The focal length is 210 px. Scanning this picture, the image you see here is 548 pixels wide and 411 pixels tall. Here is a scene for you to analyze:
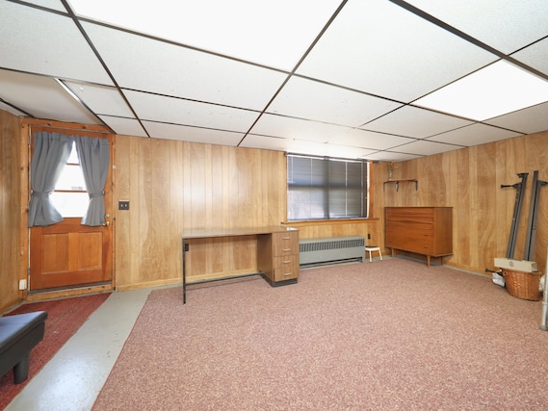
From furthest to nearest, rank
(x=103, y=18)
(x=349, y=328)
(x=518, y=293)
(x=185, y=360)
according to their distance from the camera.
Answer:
1. (x=518, y=293)
2. (x=349, y=328)
3. (x=185, y=360)
4. (x=103, y=18)

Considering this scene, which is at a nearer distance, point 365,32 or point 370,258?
point 365,32

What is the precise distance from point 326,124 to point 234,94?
1254 mm

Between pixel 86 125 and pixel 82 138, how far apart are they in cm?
20

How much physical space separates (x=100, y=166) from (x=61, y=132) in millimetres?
611

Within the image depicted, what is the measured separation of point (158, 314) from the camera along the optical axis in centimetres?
225

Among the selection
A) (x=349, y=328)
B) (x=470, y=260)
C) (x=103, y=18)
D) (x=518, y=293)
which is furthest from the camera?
(x=470, y=260)

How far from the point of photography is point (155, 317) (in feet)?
7.21

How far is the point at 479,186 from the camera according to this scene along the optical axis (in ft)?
11.7

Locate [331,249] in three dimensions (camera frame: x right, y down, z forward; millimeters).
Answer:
(1082, 836, 4000)

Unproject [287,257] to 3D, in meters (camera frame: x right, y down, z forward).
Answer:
(0.19, 0.77, 3.11)

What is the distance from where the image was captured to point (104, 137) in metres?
2.84

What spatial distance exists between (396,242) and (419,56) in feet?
12.7

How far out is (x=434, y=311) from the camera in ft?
7.62

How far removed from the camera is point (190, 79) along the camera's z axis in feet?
5.39

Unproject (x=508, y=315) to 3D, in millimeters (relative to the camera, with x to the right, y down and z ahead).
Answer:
(2418, 1136, 2239)

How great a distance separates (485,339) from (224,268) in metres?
3.07

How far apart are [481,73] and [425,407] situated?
7.69 ft

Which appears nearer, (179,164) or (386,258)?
(179,164)

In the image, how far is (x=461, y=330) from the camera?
1.97 metres

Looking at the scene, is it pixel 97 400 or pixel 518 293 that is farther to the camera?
pixel 518 293

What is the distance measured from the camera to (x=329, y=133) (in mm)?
2940

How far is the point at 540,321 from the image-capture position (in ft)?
6.87
